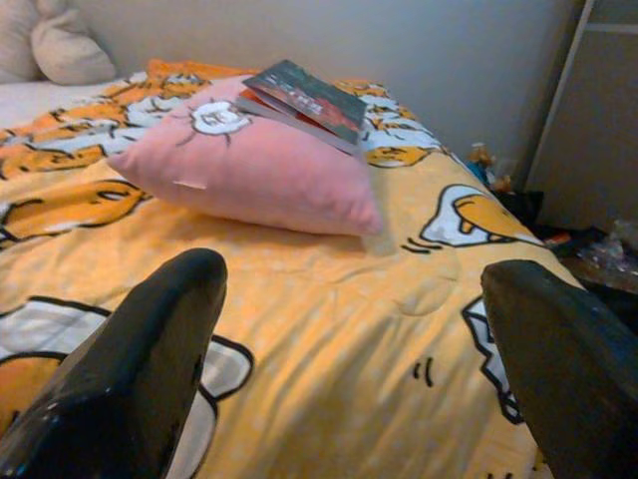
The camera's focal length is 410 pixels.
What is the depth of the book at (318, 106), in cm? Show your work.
True size: about 14.8 cm
Endpoints: (248, 77), (361, 124)
Size in pixels = sqrt((361 - 248)^2 + (124 - 77)^2) = 122 px
Distance = focal length * true size / size in pixels = 410 * 14.8 / 122 = 49.7 cm
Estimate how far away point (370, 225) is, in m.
0.402
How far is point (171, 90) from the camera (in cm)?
110.3
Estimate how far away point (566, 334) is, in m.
0.070
